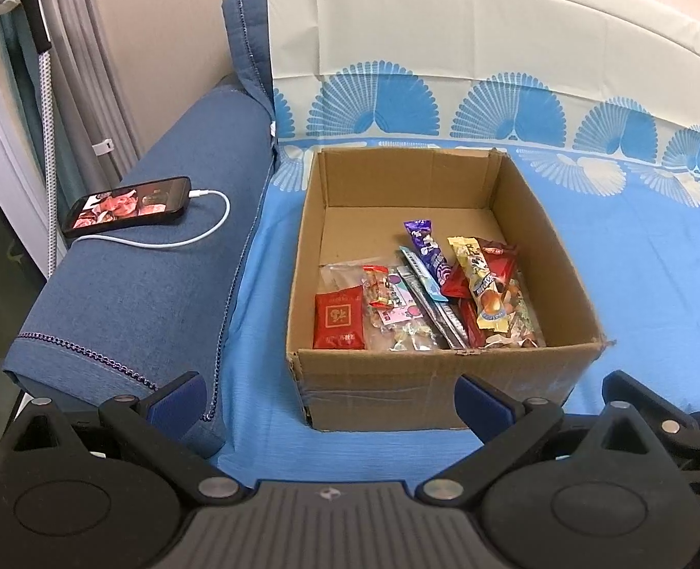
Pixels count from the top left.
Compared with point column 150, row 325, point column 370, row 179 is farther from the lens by 237 mm.
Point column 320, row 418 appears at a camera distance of 353 mm.
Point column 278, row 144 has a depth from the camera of 730 mm.
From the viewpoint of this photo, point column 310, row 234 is 435 mm away.
